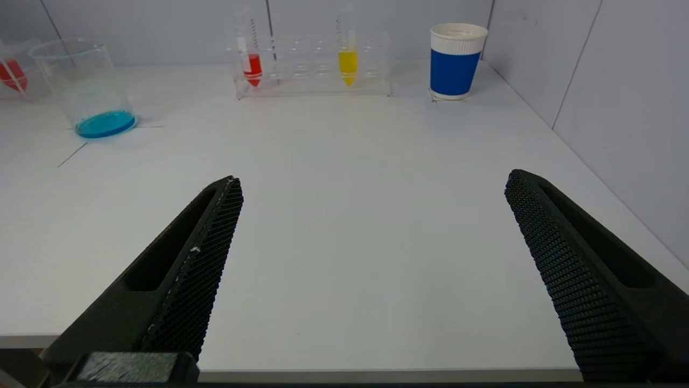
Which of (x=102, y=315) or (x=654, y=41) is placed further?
(x=654, y=41)

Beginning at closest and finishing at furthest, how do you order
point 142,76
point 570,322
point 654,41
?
point 570,322
point 654,41
point 142,76

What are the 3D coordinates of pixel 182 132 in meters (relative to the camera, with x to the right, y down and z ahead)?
(-0.215, -0.086, 0.456)

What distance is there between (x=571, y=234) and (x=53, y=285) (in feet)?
1.108

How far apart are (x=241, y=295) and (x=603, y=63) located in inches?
16.16

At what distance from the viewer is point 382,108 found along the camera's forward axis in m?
0.501

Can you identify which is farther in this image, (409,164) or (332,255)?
(409,164)

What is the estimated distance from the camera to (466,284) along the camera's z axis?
25.9 centimetres

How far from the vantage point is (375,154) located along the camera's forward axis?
1.328ft

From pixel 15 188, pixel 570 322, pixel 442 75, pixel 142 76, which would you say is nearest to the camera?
pixel 570 322

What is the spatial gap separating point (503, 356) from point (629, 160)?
239 millimetres

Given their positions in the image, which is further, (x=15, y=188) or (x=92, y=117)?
(x=92, y=117)

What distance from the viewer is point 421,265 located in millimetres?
274

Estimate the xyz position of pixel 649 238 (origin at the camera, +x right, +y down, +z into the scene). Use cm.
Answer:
(25.4, 3.3, 29.2)

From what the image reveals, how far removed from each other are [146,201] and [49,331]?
140 millimetres

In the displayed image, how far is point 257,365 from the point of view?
214mm

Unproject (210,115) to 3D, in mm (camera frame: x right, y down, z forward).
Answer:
(-195, -119, 498)

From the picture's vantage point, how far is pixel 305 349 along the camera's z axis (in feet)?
0.728

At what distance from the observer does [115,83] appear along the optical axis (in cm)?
44.0

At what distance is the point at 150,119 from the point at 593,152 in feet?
1.821

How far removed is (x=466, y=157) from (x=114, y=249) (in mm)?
357

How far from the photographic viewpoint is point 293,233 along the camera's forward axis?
1.004ft

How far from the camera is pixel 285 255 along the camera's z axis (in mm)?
286
